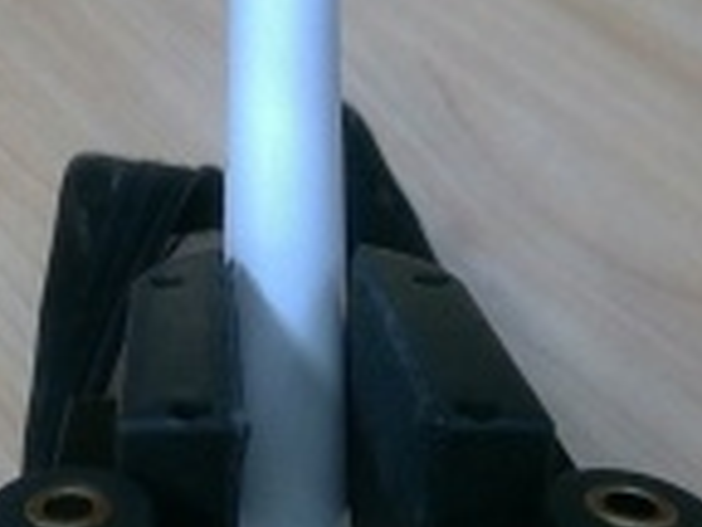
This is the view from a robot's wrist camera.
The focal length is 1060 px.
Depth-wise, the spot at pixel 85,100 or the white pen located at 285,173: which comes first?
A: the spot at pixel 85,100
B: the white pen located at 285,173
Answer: B
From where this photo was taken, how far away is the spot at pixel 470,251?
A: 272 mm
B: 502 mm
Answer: A
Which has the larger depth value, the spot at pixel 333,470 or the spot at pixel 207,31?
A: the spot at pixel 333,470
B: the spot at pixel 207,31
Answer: B
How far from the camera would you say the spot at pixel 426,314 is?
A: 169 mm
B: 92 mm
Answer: B
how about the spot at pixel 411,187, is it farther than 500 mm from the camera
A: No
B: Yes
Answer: A
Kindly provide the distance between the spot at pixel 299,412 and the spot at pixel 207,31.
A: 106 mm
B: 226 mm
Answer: B
